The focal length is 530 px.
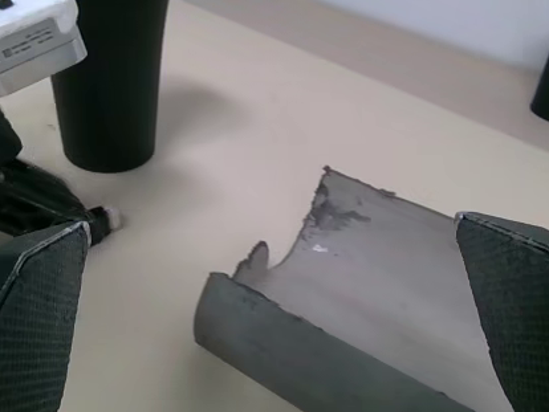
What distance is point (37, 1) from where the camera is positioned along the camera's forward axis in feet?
0.586

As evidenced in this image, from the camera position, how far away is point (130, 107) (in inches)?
11.74

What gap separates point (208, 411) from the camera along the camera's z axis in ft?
0.624

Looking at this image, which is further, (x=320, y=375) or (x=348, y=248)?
(x=348, y=248)

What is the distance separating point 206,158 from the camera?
344 mm

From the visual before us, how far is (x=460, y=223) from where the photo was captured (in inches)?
4.06

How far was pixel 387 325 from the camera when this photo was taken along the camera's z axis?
0.777 ft

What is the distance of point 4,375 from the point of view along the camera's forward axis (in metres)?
0.062

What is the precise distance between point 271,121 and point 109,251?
0.618 feet

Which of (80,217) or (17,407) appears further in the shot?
(80,217)

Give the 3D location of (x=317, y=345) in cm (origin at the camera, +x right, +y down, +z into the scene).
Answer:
(1.5, 4.9, 18.5)

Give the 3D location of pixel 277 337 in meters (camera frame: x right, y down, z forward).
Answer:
(0.001, 0.048, 0.192)

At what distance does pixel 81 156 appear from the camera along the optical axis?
30.7cm

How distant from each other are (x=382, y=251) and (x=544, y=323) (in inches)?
7.66

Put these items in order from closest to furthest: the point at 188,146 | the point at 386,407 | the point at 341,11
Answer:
the point at 386,407
the point at 188,146
the point at 341,11

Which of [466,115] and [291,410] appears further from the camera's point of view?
[466,115]

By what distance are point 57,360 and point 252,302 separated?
11.5cm

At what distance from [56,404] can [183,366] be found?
12.8 cm

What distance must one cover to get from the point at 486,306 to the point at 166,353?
0.480 ft

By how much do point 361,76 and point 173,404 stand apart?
39.5cm

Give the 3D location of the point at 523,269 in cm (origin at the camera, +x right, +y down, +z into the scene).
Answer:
(3.7, 1.0, 8.3)

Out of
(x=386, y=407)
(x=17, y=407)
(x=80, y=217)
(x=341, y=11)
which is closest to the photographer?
(x=17, y=407)

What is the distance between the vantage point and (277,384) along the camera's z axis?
198mm
